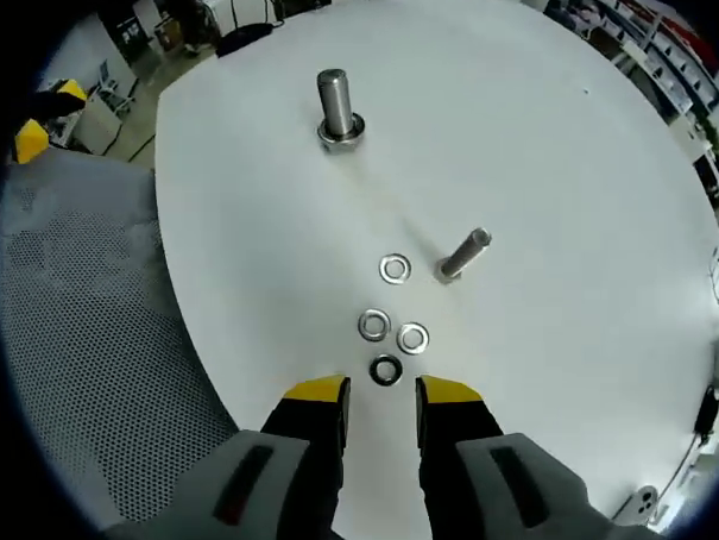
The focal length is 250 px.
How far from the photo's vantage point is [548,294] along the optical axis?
143mm

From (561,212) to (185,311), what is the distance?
0.316m

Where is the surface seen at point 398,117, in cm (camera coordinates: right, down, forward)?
(3.3, -13.4, 18.9)

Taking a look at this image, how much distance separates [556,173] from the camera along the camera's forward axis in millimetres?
165

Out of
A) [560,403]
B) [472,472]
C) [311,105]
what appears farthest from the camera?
[311,105]

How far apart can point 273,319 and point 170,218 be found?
15.2cm

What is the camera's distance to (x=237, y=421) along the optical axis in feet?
0.455

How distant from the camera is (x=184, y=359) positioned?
0.166 meters

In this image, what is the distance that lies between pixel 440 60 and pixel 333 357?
1.105 feet

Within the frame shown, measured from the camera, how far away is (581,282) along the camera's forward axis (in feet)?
0.463

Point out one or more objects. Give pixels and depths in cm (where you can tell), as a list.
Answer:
- upright threaded stud [338, 106]: 14.1 cm
- white table [567, 162]: 16.7 cm
- grey mesh chair seat [80, 328]

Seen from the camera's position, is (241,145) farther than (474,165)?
Yes

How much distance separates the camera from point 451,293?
0.150 metres

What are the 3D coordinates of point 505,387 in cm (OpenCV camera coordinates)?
(9.5, 7.8, 13.2)

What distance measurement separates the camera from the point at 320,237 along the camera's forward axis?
0.545ft

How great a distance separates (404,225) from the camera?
0.536 feet

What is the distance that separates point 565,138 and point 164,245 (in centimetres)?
42.0
